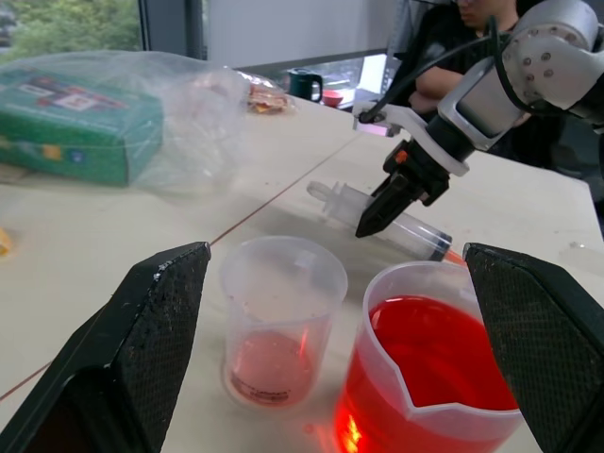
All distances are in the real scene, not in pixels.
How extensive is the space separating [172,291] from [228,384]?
7.36 inches

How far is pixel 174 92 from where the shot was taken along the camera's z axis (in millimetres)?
485

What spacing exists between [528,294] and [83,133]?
414 mm

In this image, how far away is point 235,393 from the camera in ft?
0.77

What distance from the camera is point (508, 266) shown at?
0.261 feet

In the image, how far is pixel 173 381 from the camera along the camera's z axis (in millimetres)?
75

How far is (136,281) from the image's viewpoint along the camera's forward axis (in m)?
0.07

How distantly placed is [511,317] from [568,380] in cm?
1.8

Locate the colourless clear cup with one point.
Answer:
[280,316]

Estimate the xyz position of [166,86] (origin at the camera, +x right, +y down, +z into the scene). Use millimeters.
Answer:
(-173, -185, 485)

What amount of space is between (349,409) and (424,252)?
0.21 metres

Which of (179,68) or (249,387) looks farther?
(179,68)

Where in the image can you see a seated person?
(472, 57)

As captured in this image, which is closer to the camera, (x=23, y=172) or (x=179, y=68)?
(x=23, y=172)

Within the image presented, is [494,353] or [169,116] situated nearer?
[494,353]

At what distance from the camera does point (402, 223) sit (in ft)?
1.19

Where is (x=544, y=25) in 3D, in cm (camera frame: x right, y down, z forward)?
(17.2, -14.3, 25.7)

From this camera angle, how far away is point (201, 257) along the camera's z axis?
93 mm

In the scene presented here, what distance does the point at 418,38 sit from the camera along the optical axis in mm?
1149
